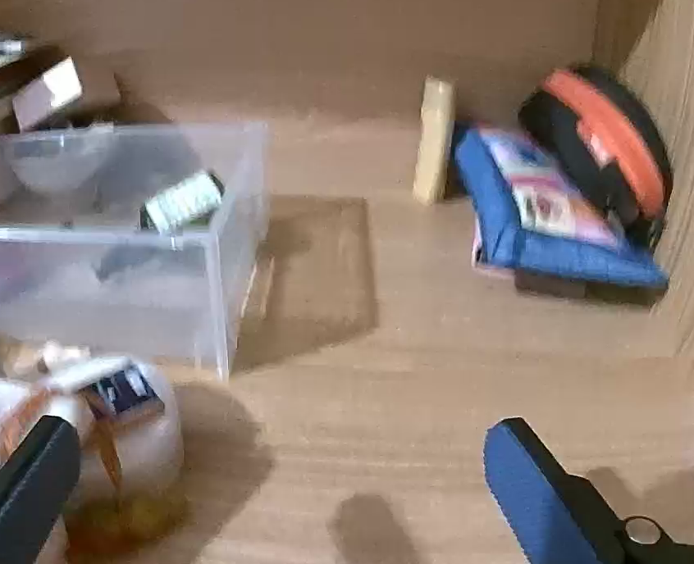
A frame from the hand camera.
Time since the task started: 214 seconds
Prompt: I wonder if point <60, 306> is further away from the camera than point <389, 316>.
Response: No.

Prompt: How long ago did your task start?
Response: 214 seconds ago

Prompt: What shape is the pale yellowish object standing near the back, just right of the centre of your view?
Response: It is a narrow, upright rectangular block.

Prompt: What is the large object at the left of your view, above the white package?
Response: A clear plastic bin

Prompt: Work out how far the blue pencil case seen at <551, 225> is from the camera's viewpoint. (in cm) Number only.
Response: 28.3

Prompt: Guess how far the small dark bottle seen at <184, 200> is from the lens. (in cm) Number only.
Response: 28.3

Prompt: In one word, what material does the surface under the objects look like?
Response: Wood

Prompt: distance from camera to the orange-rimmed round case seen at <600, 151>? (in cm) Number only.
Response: 28.0

